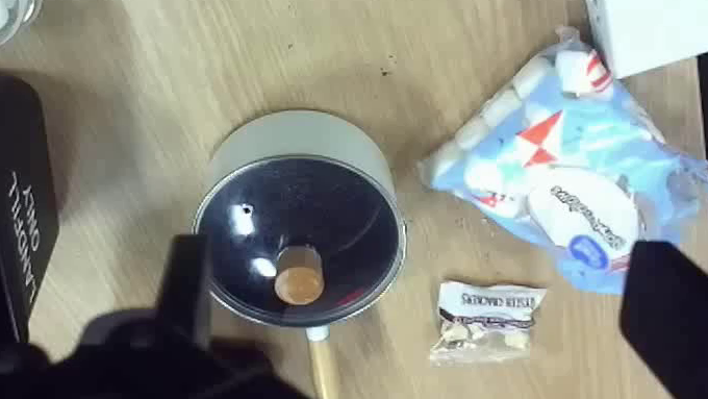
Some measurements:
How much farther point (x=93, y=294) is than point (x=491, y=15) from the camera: 5.1 inches.
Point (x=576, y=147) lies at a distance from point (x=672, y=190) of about 3.4 inches.
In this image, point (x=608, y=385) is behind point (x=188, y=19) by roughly 10.2 inches.
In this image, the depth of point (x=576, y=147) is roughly 23.2 inches.
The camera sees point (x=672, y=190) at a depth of 24.2 inches.
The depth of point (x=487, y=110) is 24.6 inches.
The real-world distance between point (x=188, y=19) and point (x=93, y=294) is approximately 12.0 inches.
